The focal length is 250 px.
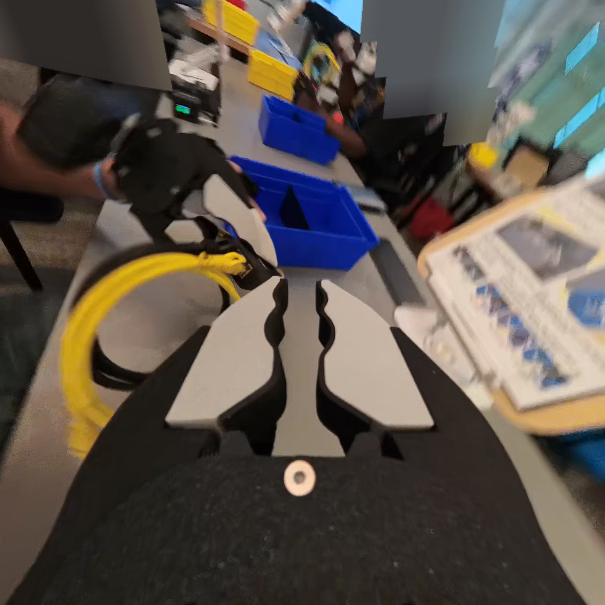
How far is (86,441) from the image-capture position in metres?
0.146

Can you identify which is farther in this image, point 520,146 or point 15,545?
point 520,146

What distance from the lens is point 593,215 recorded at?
36.5 cm

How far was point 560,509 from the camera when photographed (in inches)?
16.38

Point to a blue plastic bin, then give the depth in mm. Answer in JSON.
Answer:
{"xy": [314, 245], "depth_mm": 484}

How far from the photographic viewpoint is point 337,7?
273.4 cm

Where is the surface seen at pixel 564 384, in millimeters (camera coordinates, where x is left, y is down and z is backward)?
(-324, 102, -314)

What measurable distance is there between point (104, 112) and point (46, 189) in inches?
13.01

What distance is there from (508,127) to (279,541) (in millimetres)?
3925

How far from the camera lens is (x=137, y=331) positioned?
336 millimetres

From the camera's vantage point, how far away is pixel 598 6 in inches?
150.05

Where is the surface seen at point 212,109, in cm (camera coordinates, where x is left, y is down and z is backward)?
(31.4, -67.2, -88.4)

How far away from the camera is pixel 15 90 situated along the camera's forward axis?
5.010 feet

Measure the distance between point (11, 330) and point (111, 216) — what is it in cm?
21.4

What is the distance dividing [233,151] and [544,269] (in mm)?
815

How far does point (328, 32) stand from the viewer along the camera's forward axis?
9.420 feet

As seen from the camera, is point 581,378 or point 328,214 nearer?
point 581,378

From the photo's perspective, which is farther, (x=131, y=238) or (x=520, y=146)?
(x=520, y=146)
